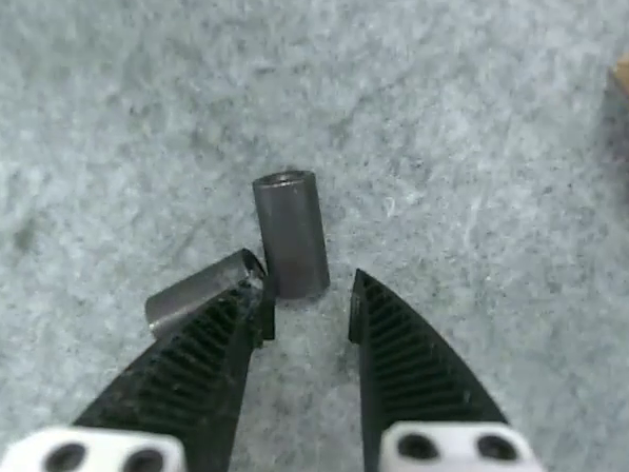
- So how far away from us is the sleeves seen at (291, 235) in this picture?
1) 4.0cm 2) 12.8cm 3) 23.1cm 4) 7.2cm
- 2)
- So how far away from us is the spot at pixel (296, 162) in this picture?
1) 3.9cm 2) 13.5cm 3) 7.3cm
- 2)
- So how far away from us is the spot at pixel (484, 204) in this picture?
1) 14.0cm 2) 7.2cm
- 1)
